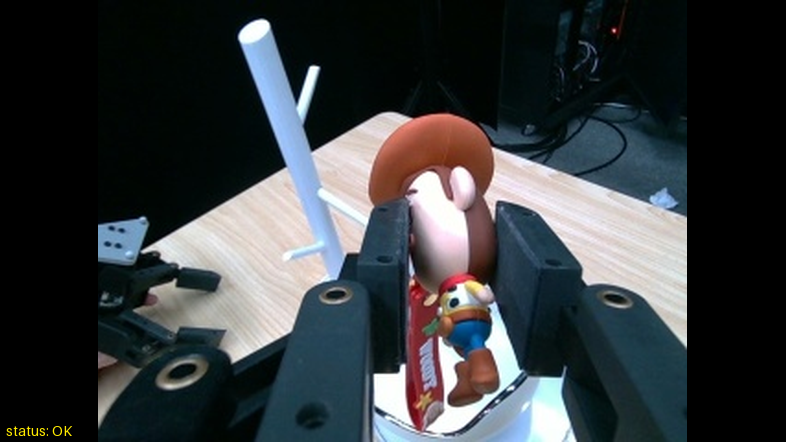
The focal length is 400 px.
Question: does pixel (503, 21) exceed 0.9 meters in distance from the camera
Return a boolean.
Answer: True

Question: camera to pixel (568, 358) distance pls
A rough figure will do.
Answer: Pixel (568, 358) has a depth from the camera of 0.07 meters.

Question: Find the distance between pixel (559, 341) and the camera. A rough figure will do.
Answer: From the viewpoint of this photo, pixel (559, 341) is 0.08 meters away.

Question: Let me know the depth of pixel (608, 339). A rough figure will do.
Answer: From where the picture was taken, pixel (608, 339) is about 0.06 meters away.

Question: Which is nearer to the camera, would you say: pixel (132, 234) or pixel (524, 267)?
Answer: Comparing how far pixel (132, 234) and pixel (524, 267) are from the camera, the nearer is pixel (524, 267).

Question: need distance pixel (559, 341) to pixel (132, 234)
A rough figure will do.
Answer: Going straight from pixel (559, 341) to pixel (132, 234) covers 0.36 meters.

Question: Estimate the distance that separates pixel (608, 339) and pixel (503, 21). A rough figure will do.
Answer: A straight line from pixel (608, 339) to pixel (503, 21) would be 1.55 meters long.

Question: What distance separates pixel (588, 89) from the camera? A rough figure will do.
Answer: Along the camera's viewing axis, pixel (588, 89) is 1.64 meters out.

